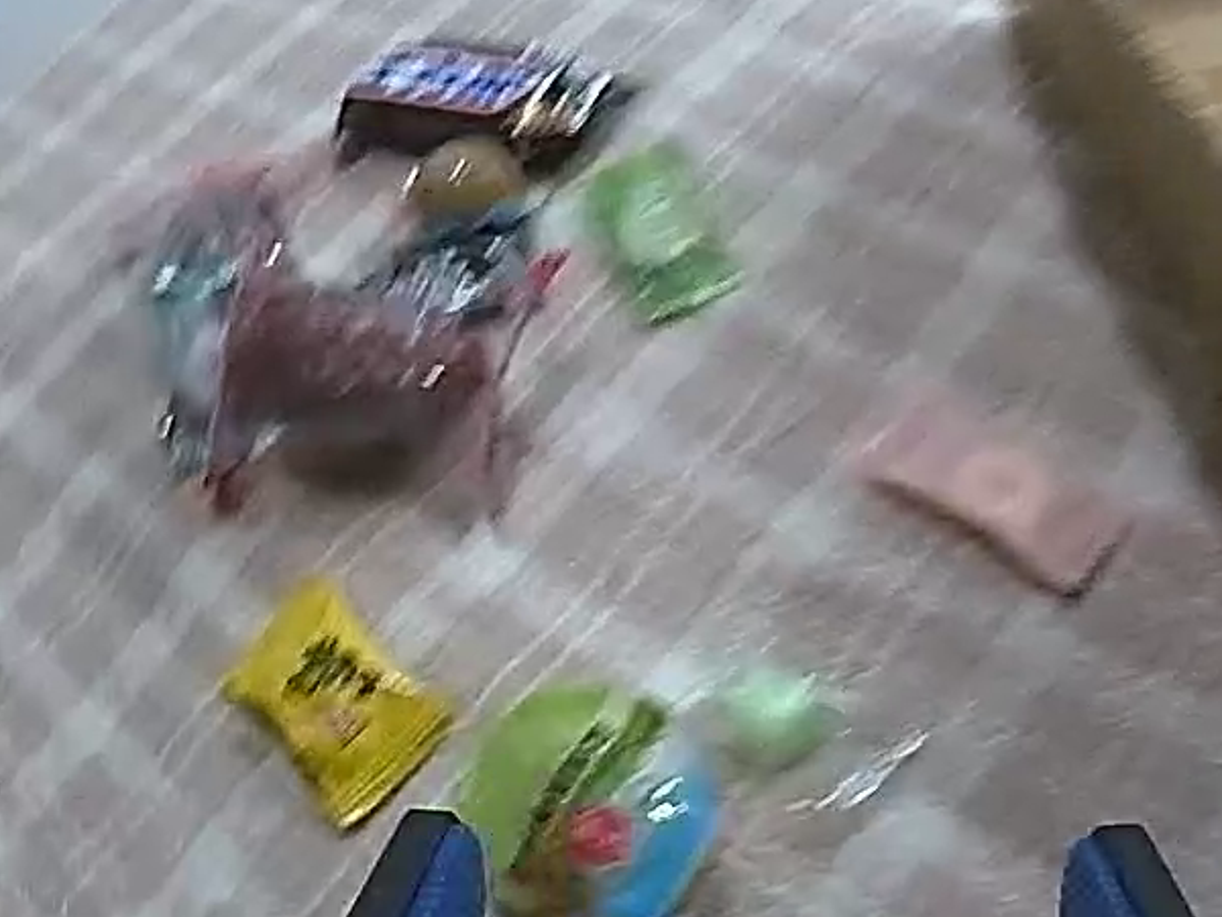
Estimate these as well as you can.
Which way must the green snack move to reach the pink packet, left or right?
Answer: right
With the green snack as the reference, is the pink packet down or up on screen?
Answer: up
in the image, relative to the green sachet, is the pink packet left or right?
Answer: right
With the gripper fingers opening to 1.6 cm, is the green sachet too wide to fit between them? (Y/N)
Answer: Y
